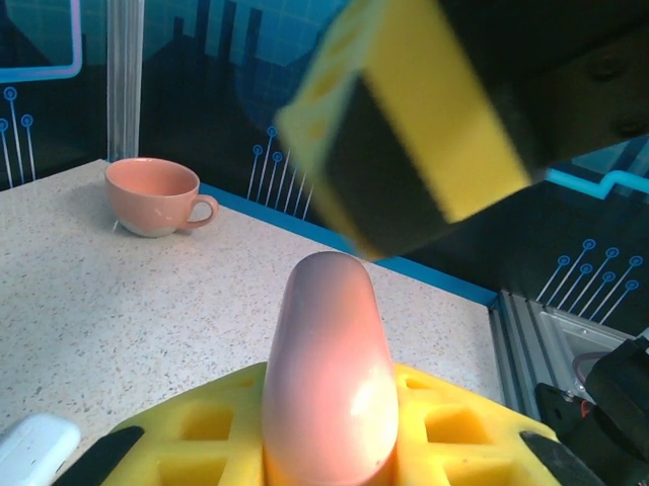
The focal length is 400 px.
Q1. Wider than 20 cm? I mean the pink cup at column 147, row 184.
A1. Nope.

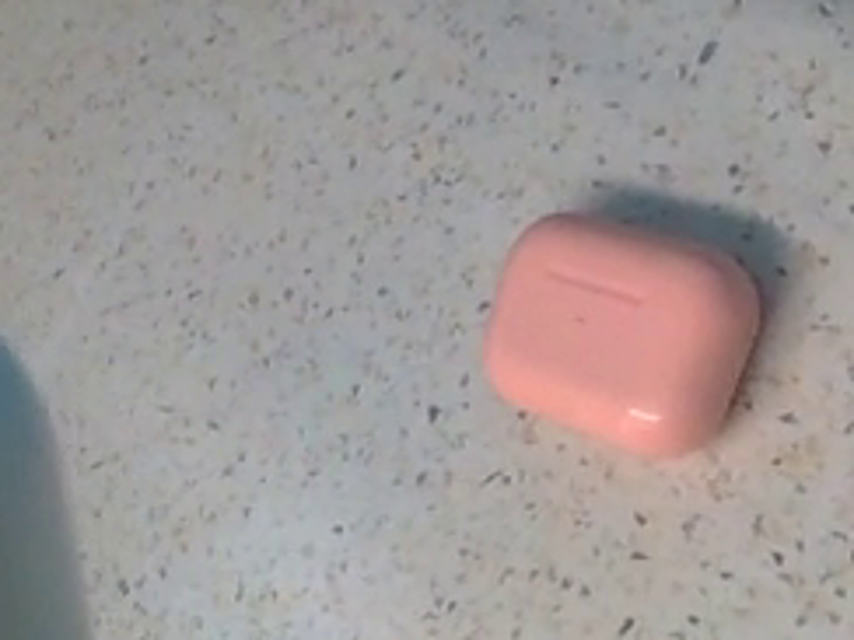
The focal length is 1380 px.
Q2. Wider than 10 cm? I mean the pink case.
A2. Nope.

